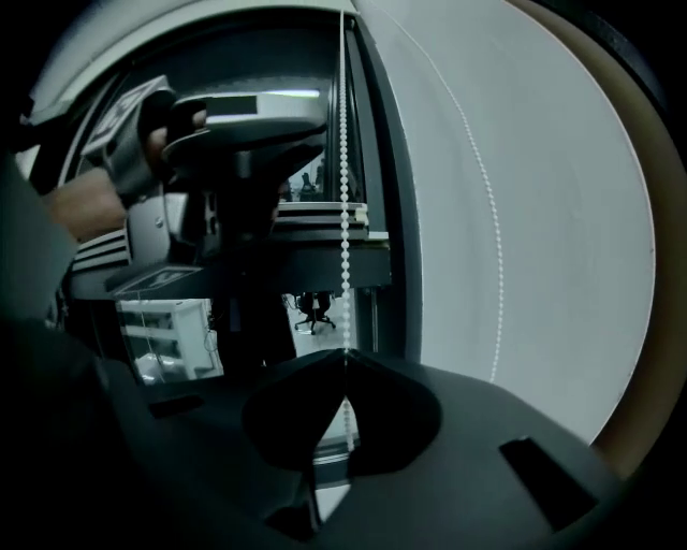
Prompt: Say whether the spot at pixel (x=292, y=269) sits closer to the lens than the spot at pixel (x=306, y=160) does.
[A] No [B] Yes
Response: [A]

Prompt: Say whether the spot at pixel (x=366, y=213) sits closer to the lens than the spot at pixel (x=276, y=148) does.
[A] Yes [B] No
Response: [B]

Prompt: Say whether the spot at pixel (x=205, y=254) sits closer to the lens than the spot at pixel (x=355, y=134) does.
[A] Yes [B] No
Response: [A]

